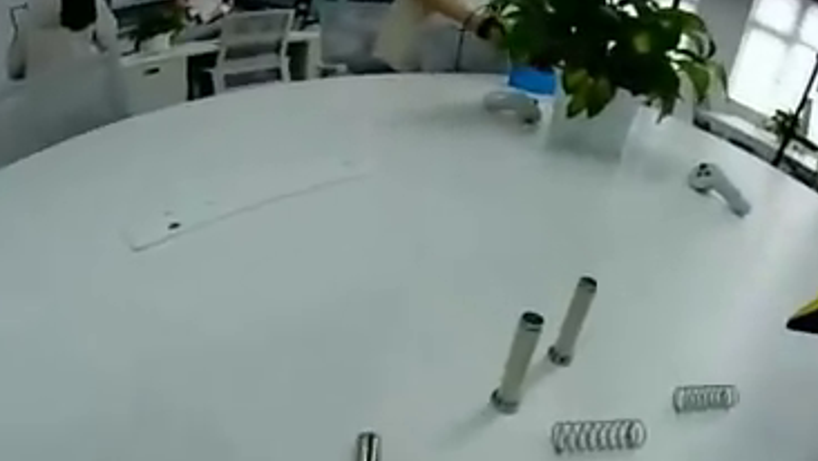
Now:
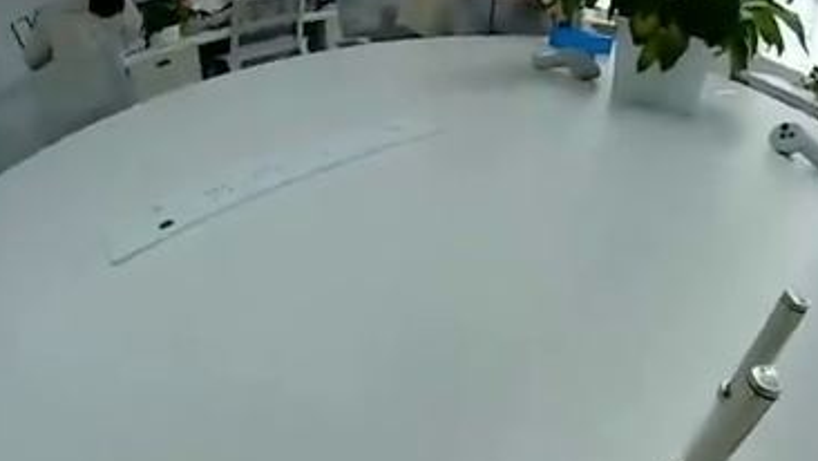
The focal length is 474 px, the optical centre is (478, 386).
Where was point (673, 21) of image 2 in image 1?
[603, 73]
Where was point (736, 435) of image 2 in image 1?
[521, 354]
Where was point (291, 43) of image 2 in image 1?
[274, 62]
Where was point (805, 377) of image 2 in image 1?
[632, 344]
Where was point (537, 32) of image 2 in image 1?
[499, 71]
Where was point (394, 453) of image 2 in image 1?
[321, 367]
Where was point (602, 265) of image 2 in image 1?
[484, 269]
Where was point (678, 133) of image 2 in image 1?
[595, 171]
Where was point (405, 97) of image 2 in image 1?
[366, 134]
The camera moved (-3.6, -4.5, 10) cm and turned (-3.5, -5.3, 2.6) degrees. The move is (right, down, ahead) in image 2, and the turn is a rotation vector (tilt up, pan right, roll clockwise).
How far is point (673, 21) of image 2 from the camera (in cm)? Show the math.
Same point in image 1: (603, 73)
Lens distortion: too large to triangulate
Depth ≈ 44.0 cm
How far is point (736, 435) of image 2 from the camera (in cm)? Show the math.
Same point in image 1: (521, 354)
Lens distortion: too large to triangulate
Depth ≈ 12.5 cm
